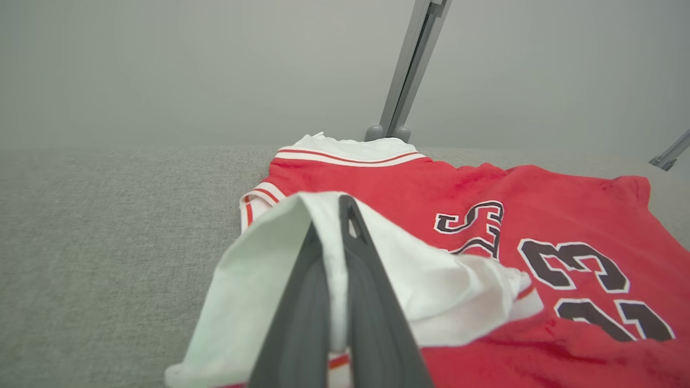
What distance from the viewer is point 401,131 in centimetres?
62.4

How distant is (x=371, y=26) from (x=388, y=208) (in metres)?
0.386

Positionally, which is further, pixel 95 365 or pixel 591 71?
pixel 591 71

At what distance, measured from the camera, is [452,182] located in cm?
26.0

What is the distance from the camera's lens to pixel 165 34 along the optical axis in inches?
16.10

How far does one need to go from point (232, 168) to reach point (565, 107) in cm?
83.2

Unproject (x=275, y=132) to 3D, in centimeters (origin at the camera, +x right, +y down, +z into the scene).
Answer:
(-14.7, -12.2, 56.6)

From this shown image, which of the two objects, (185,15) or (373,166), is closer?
(373,166)

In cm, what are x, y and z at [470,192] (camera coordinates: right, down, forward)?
(12.2, 0.4, 25.4)

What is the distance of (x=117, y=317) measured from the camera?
5.24 inches

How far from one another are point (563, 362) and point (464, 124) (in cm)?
60.7

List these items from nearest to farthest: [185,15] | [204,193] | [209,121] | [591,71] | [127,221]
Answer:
1. [127,221]
2. [204,193]
3. [185,15]
4. [209,121]
5. [591,71]

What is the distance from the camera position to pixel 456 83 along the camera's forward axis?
571 millimetres

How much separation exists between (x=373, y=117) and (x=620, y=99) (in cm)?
71.2

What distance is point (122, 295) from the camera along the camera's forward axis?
0.141 m

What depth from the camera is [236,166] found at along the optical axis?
0.808 ft

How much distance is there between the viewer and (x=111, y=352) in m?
0.121
